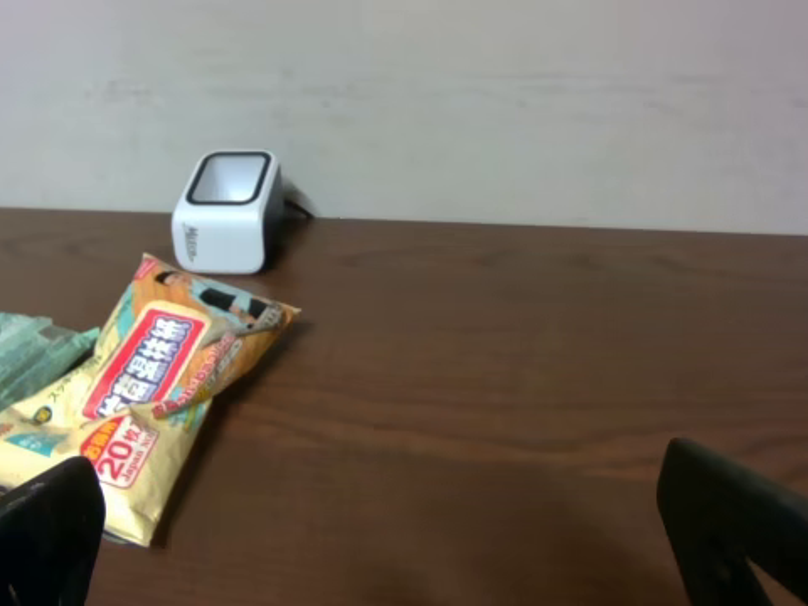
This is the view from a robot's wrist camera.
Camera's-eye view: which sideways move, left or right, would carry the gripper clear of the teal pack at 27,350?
right
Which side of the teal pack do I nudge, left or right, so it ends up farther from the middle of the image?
right
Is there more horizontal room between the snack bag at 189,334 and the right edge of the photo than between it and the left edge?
yes
